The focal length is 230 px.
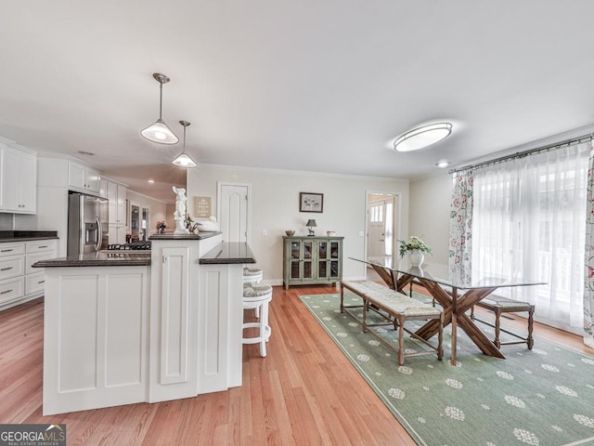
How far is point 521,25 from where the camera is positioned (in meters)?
1.27

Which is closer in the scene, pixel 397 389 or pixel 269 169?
pixel 397 389

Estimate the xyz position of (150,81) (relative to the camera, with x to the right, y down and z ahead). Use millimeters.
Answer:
(-1130, -1094, 1814)

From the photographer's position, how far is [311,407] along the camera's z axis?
1538 millimetres

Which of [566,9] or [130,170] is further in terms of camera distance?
[130,170]

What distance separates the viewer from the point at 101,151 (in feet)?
11.8

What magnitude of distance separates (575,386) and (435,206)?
3427 millimetres

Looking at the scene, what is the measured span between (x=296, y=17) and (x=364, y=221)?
4.31m

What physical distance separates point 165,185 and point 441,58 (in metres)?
6.69

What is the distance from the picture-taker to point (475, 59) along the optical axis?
153cm

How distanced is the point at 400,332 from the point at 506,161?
3046mm

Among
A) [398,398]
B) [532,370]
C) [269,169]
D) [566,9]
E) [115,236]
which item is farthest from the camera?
[115,236]

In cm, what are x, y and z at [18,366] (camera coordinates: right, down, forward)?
(-226, 116, 190)

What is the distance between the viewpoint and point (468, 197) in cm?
382

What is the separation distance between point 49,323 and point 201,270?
90 centimetres

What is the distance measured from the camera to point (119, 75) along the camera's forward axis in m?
1.75

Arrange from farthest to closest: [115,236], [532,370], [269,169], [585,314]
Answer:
1. [115,236]
2. [269,169]
3. [585,314]
4. [532,370]

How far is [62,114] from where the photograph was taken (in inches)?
94.4

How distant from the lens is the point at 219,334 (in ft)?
5.41

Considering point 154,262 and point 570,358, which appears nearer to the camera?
point 154,262

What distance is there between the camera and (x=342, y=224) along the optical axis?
16.6 ft

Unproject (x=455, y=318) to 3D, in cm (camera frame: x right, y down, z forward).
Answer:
(144, 87, 214)

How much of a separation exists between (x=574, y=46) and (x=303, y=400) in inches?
110
